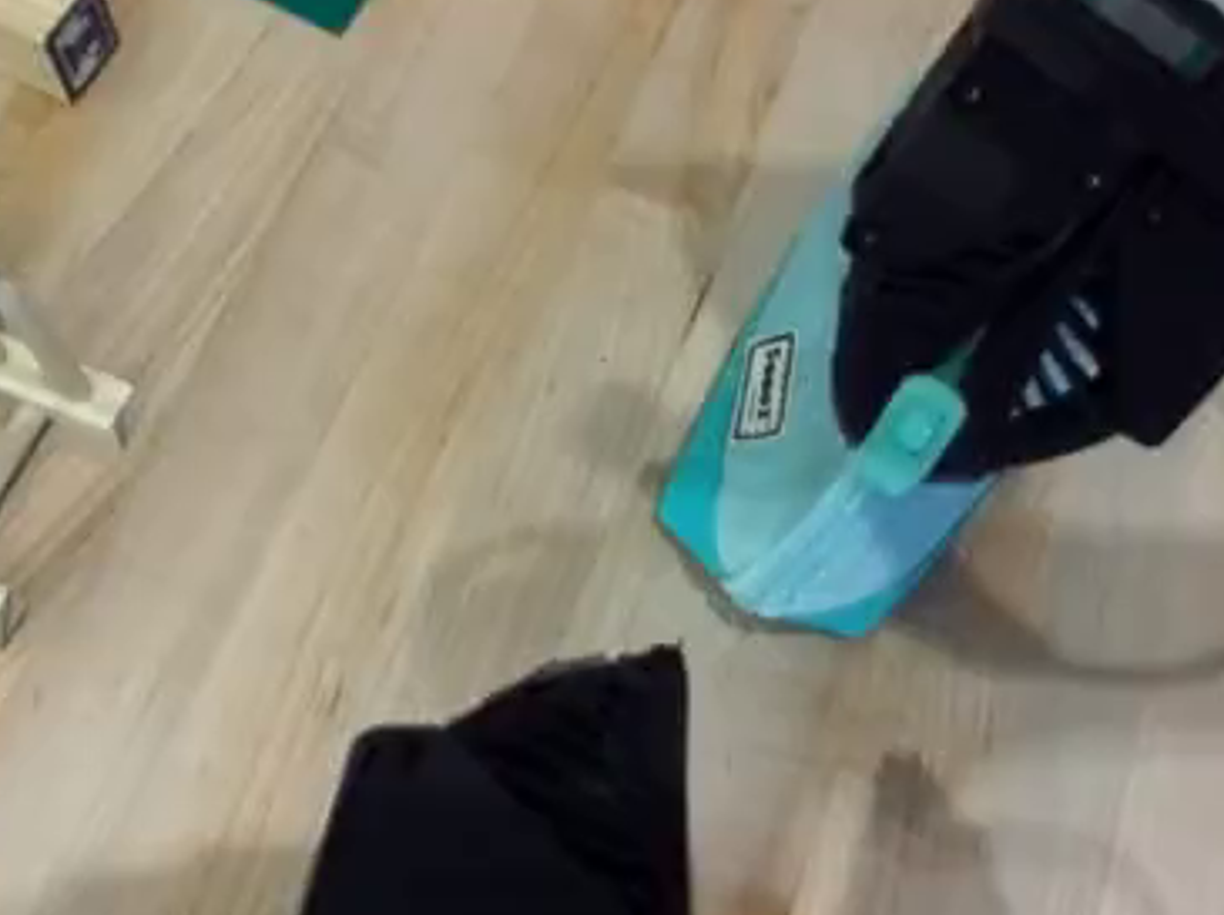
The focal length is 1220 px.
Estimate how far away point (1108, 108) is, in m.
0.226
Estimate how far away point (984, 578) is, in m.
0.399
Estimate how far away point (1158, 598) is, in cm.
40.8
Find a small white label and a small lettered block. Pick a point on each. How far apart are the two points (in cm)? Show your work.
Small white label: at (766, 373), depth: about 35.4 cm
Small lettered block: at (38, 35), depth: about 36.6 cm
Difference in the image plane: about 24.1 cm
Depth difference = 36.6 - 35.4 = 1.2 cm
Total distance = sqrt(difference in the image plane^2 + depth difference^2) = sqrt(24.1^2 + 1.2^2) = 24.1 cm
